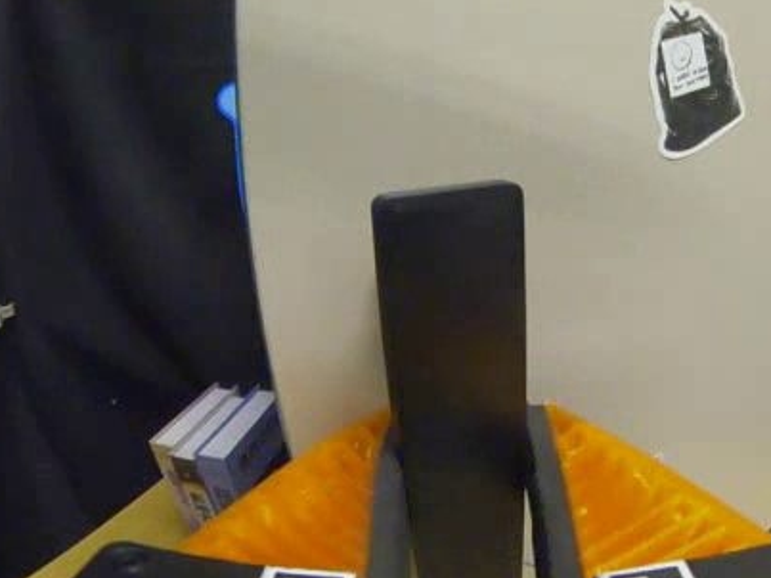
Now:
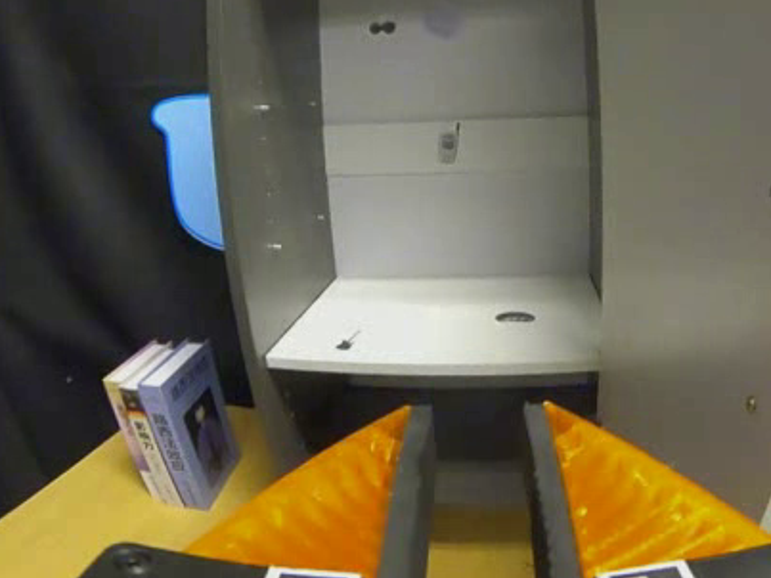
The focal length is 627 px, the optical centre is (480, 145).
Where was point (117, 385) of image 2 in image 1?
[168, 451]
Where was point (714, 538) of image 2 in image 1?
on the gripper
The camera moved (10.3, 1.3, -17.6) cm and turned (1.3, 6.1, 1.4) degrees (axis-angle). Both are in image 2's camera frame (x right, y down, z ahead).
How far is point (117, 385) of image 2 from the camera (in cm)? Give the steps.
In image 1: (168, 451)
Lens distortion: too large to triangulate
Depth ≈ 57.2 cm
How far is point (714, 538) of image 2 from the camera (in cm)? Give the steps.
In image 1: it moves with the camera, so can't triangulate
Depth ≈ 7.7 cm
